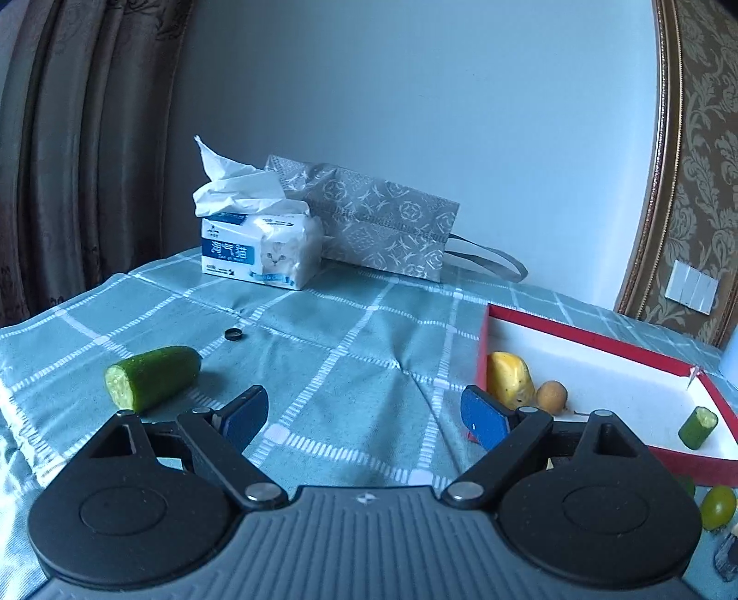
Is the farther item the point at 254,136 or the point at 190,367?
the point at 254,136

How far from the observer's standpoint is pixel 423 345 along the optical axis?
0.32 m

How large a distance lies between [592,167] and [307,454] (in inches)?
30.87

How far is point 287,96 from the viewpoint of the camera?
0.72m

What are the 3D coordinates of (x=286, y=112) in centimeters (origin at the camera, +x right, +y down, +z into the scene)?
(-19.3, -47.8, 73.6)

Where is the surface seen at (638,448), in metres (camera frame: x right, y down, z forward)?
(0.069, 0.036, 0.061)

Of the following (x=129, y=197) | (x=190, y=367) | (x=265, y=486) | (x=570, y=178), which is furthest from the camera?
(x=129, y=197)

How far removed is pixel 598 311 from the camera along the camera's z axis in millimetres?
518

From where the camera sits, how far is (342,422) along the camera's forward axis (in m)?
0.21

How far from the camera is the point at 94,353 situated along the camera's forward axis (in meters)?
0.21

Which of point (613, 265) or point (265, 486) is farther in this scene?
point (613, 265)

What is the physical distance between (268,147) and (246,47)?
0.32 metres

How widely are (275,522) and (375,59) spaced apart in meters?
0.85

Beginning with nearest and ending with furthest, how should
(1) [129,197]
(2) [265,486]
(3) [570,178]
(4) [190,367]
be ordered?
(2) [265,486], (4) [190,367], (3) [570,178], (1) [129,197]

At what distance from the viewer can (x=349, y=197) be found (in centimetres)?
47.2

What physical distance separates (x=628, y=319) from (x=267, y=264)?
65.3 centimetres

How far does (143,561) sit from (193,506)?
1.8cm

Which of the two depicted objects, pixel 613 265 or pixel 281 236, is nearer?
pixel 281 236

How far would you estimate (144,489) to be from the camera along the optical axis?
5.3cm

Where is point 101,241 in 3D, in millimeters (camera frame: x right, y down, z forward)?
(-655, -164, 661)

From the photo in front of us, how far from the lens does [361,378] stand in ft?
0.84

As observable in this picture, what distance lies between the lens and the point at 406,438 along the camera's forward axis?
0.20m

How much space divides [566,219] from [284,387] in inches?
27.75
